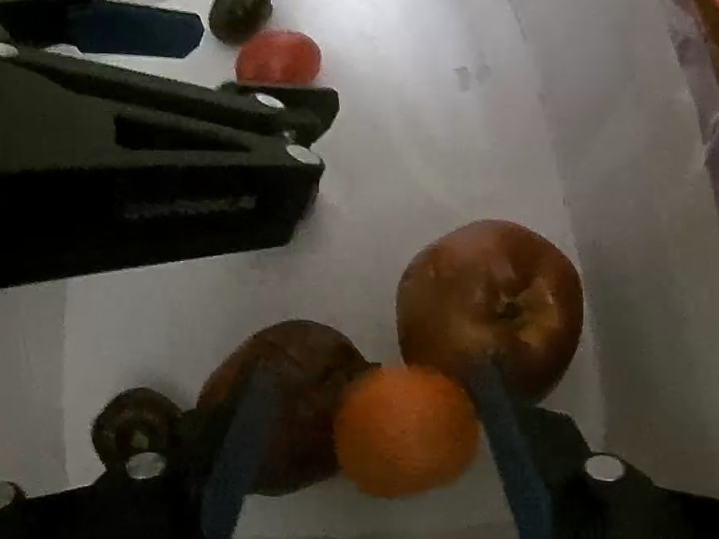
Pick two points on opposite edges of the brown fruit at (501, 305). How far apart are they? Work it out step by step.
Real span ≈ 6.0 cm
Edges: (401, 279), (581, 327)
Span in the image = √((581 - 401)² + (327 - 279)²) = 186 px
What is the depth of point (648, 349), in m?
0.145
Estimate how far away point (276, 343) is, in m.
0.169
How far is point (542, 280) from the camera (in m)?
0.150
